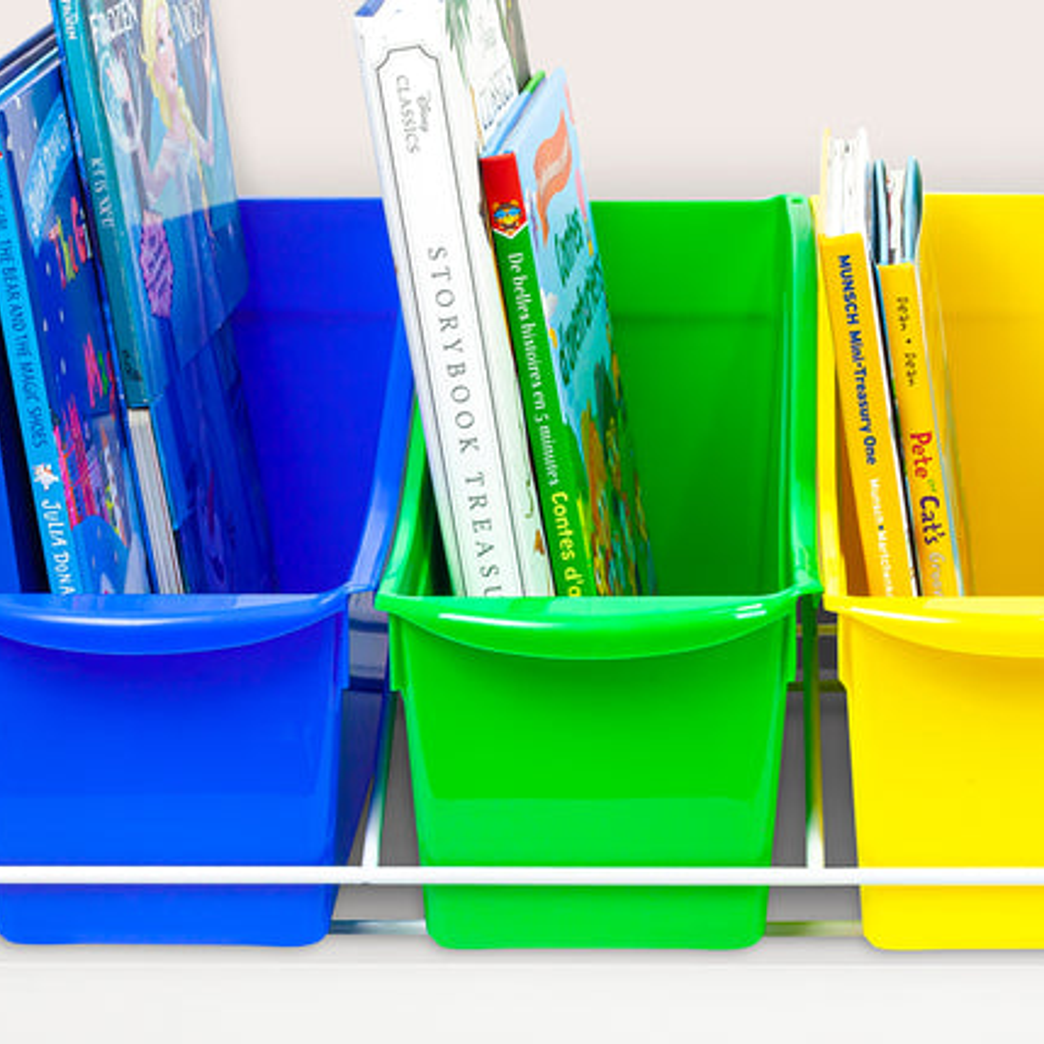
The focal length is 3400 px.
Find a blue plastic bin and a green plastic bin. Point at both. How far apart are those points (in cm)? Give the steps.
Blue plastic bin: pixel (212, 663), depth ≈ 111.6 cm
Green plastic bin: pixel (631, 668), depth ≈ 111.0 cm
Difference across the image ≈ 13.7 cm
Depth difference = 111.6 − 111.0 = 0.6 cm
Total distance = √(difference across the image² + depth difference²) = √(13.7² + 0.6²) = 13.7 cm
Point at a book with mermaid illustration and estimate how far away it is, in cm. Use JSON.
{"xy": [59, 334], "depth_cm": 112.6}
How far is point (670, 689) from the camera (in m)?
1.114
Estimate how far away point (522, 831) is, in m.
1.133
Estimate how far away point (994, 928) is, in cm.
114.1
